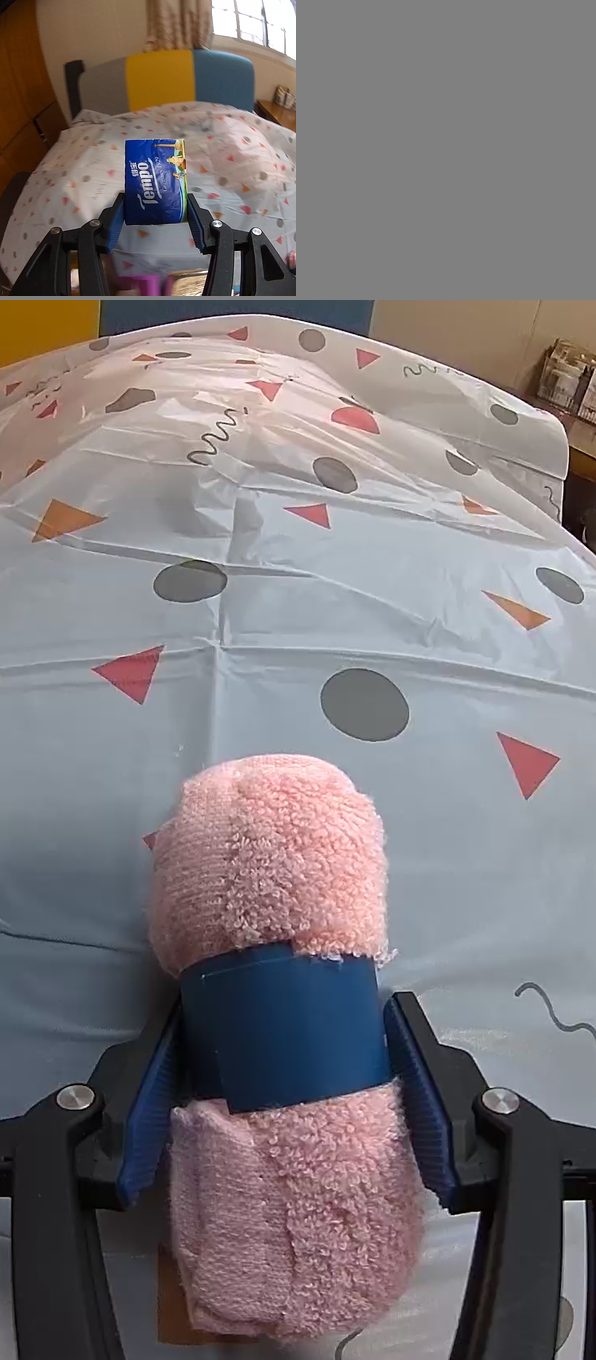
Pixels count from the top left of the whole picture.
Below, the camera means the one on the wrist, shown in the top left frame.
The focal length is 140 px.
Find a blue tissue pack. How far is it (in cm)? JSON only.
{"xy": [155, 179], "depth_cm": 10.8}
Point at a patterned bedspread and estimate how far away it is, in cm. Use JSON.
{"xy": [65, 182], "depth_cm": 44.3}
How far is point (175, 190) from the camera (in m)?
0.106
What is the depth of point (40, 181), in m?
0.498
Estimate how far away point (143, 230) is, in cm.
32.5
